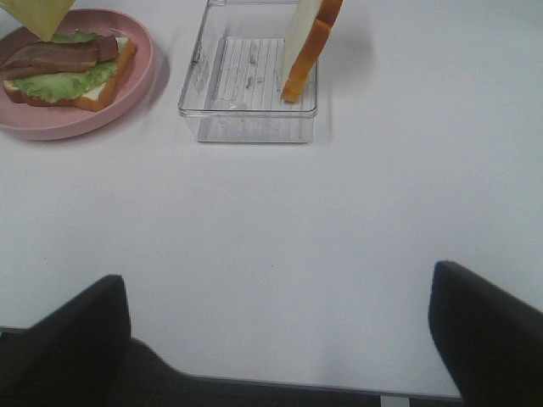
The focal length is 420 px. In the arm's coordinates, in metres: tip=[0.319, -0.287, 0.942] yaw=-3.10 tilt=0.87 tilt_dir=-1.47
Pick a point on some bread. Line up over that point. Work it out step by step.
Bread: at (316, 16)
Where the gripper would land: (284, 373)
Error right in the picture ≈ 0.036 m
Error up in the picture ≈ 0.282 m
Picture right, in the arm's axes = (cos(yaw), sin(yaw)) = (cos(-3.10), sin(-3.10)) = (-0.999, -0.042)
Picture up, in the arm's axes = (-sin(yaw), cos(yaw)) = (0.042, -0.999)
Move = error right × picture right + error up × picture up = 0.036 × (-0.999, -0.042) + 0.282 × (0.042, -0.999) = (-0.024, -0.283) m
Goal = tip + move = (0.319, -0.287) + (-0.024, -0.283) = (0.295, -0.570) m
Distance to move = √((-0.024)² + (-0.283)²) = 0.284 m
Lined up before the move (within 0.02 m)? 0.284 ≥ 0.02, so no
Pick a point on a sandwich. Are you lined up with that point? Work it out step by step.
Sandwich: at (76, 69)
Where the gripper would land: (284, 373)
Error right in the picture ≈ -0.214 m
Error up in the picture ≈ 0.301 m
Picture right, in the arm's axes = (cos(yaw), sin(yaw)) = (cos(-3.10), sin(-3.10)) = (-0.999, -0.042)
Picture up, in the arm's axes = (-sin(yaw), cos(yaw)) = (0.042, -0.999)
Move = error right × picture right + error up × picture up = -0.214 × (-0.999, -0.042) + 0.301 × (0.042, -0.999) = (0.226, -0.292) m
Goal = tip + move = (0.319, -0.287) + (0.226, -0.292) = (0.545, -0.579) m
Distance to move = √(0.226² + (-0.292)²) = 0.369 m
Lined up (within 0.02 m)? 0.369 ≥ 0.02, so no
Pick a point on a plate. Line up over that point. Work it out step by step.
Plate: at (27, 122)
Where the gripper would land: (284, 373)
Error right in the picture ≈ -0.267 m
Error up in the picture ≈ 0.252 m
Picture right, in the arm's axes = (cos(yaw), sin(yaw)) = (cos(-3.10), sin(-3.10)) = (-0.999, -0.042)
Picture up, in the arm's axes = (-sin(yaw), cos(yaw)) = (0.042, -0.999)
Move = error right × picture right + error up × picture up = -0.267 × (-0.999, -0.042) + 0.252 × (0.042, -0.999) = (0.277, -0.241) m
Goal = tip + move = (0.319, -0.287) + (0.277, -0.241) = (0.596, -0.528) m
Distance to move = √(0.277² + (-0.241)²) = 0.367 m
Lined up before the move (within 0.02 m)? 0.367 ≥ 0.02, so no
